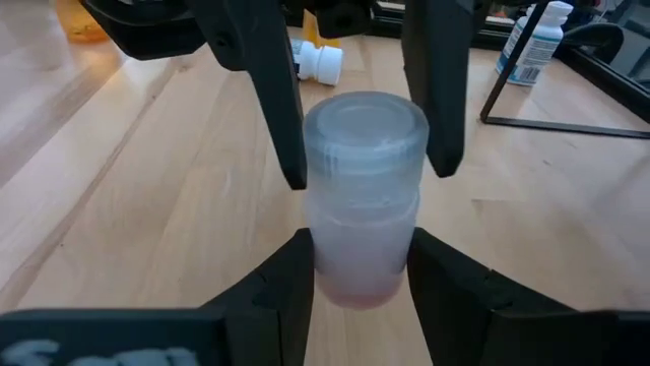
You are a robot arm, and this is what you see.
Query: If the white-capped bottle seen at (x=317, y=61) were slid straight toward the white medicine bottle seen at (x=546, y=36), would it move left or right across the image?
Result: right
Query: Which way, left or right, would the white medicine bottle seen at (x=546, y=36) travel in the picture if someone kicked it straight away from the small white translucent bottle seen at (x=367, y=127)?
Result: right
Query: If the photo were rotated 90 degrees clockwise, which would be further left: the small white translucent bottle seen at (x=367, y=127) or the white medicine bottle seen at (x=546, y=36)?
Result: the small white translucent bottle
